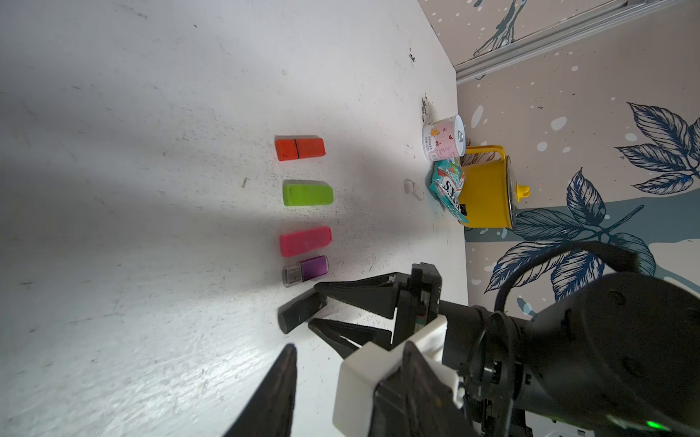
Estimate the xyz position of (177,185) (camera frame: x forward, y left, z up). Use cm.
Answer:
(15.0, 10.5, 1.6)

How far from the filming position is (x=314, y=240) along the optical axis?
0.23m

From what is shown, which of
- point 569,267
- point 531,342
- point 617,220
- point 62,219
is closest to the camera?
point 62,219

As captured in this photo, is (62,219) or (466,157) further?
(466,157)

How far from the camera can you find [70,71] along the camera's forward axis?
0.12 metres

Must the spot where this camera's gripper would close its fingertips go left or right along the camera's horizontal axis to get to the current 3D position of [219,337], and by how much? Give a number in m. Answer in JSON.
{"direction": "left", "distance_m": 0.087}

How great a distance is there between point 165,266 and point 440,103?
62.7 cm

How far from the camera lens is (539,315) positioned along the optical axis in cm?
15.6

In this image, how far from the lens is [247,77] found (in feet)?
0.63

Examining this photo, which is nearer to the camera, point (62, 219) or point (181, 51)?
point (62, 219)

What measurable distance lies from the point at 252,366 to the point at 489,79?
90.5 centimetres

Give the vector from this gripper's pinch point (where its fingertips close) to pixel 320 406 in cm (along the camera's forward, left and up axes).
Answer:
(13.7, 2.7, -12.1)

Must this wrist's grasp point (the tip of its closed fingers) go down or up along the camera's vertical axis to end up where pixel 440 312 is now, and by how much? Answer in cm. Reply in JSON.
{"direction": "down", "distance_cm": 2.0}

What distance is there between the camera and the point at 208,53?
0.559ft

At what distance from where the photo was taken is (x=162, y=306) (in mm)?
141

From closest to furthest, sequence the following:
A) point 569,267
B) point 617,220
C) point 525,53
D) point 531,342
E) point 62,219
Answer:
1. point 62,219
2. point 531,342
3. point 617,220
4. point 569,267
5. point 525,53

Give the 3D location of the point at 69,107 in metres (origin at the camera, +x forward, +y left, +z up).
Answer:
(0.117, 0.133, 0.048)

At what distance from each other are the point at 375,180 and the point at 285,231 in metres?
0.17

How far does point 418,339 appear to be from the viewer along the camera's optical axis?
135 millimetres

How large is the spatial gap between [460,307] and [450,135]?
35.0cm

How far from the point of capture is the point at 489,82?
75.0 cm

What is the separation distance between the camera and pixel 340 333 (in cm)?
22.1

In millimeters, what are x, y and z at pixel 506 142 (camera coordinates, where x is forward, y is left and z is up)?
(707, -454, 191)

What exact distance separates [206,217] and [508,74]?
87.9cm

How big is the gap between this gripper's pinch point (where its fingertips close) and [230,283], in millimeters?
113

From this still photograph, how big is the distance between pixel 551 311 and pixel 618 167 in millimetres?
663

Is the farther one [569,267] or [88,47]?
[569,267]
